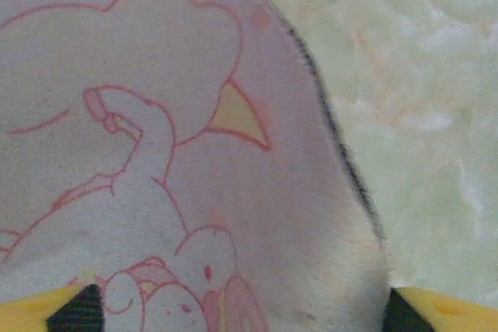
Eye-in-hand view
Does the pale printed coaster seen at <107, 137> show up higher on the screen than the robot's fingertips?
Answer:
Yes
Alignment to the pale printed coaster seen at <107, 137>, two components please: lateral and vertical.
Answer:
Left: 0.034 m, up: 0.022 m
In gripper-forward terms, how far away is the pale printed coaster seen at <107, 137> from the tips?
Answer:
0.027 m
